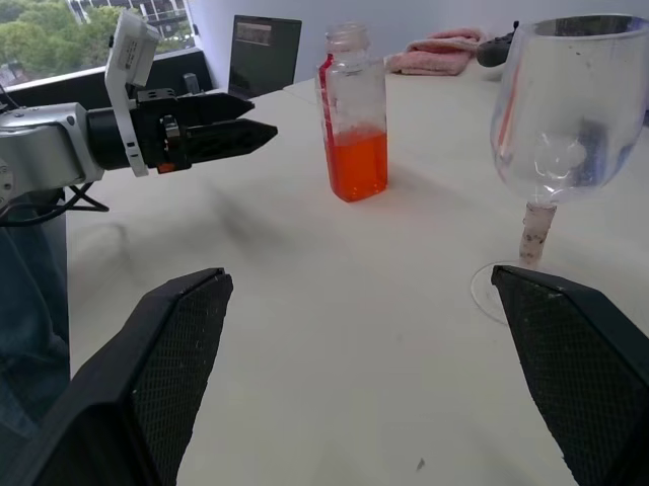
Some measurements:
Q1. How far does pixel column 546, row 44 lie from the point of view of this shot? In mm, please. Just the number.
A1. 181

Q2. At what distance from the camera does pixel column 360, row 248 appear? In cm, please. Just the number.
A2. 34.4

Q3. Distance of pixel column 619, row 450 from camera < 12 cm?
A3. yes

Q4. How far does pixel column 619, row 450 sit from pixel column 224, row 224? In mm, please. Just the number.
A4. 374

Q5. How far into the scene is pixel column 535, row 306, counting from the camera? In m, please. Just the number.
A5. 0.084

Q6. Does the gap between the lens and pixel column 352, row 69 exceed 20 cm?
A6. yes

